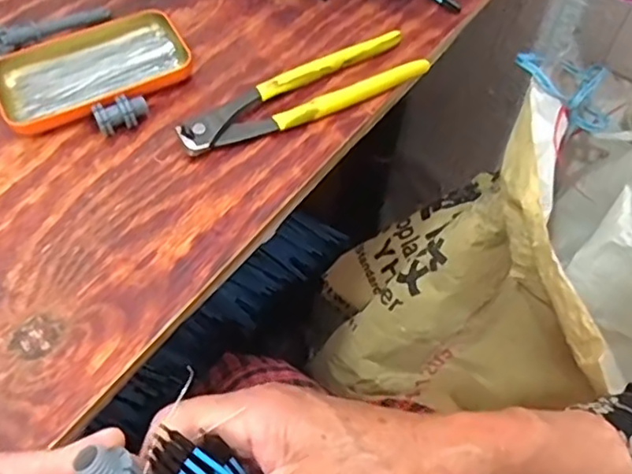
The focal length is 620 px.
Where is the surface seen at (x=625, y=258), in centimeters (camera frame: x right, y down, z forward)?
(33.7, 2.4, 68.0)

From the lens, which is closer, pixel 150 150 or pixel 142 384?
pixel 150 150

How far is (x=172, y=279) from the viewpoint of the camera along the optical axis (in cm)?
40.8

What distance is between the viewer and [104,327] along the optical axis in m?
0.39

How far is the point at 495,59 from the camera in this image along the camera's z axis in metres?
0.97

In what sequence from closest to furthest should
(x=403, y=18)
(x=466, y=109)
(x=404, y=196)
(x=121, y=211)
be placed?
1. (x=121, y=211)
2. (x=403, y=18)
3. (x=466, y=109)
4. (x=404, y=196)

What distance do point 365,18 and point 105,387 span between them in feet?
1.22

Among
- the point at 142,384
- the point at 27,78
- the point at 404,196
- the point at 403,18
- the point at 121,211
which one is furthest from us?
the point at 404,196

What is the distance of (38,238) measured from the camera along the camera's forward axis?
423mm

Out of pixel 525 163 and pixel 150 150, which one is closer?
pixel 150 150

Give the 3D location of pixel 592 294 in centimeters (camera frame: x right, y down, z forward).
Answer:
(31.4, 6.5, 70.9)

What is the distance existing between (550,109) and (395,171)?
596 mm

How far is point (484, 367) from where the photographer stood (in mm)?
874

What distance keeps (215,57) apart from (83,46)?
0.357ft

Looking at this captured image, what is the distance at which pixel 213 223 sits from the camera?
17.04 inches

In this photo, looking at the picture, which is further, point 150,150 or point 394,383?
point 394,383

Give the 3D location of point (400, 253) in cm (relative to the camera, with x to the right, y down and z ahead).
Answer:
(12.3, 2.4, 91.0)

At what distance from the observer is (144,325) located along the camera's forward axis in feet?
1.27

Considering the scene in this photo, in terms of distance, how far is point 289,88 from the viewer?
48.7 cm

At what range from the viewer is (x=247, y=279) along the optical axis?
1034 millimetres

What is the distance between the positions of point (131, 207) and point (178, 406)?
19.4cm

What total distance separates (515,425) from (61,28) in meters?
0.46

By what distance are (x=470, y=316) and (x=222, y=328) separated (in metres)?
0.41
